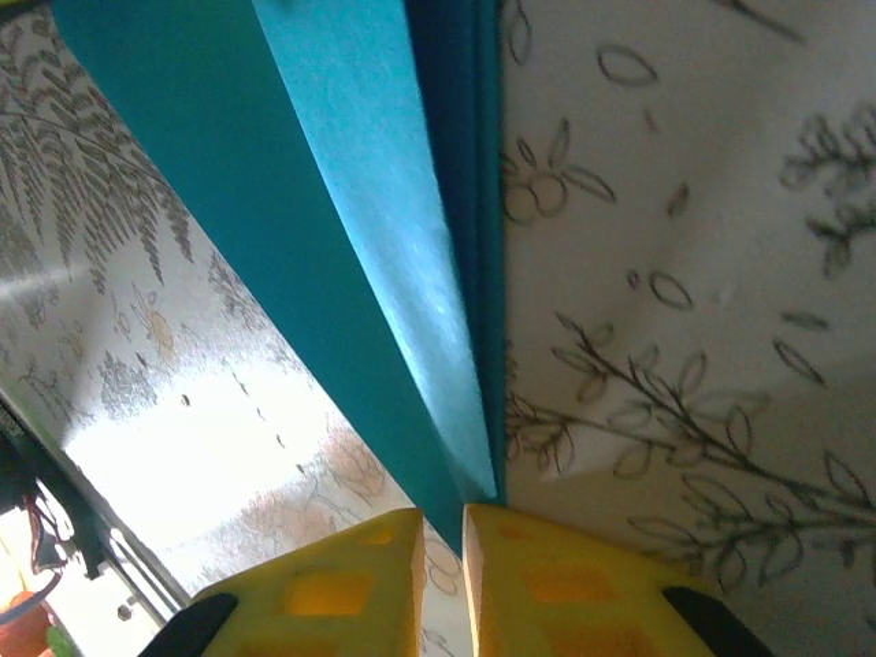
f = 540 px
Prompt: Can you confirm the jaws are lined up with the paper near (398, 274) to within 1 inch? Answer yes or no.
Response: no

